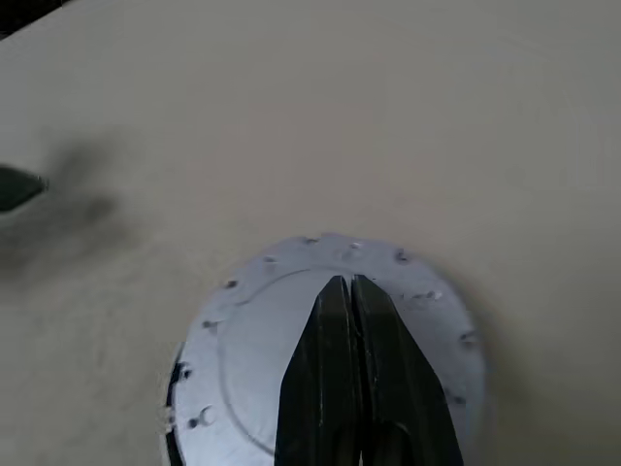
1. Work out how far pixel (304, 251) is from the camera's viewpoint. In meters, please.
approximately 0.119 m
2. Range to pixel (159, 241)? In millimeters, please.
approximately 185 mm
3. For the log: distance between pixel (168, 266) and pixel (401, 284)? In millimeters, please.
approximately 112 mm
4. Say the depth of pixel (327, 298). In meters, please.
approximately 0.082 m
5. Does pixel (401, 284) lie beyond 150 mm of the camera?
nope
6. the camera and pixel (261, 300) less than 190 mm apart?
yep
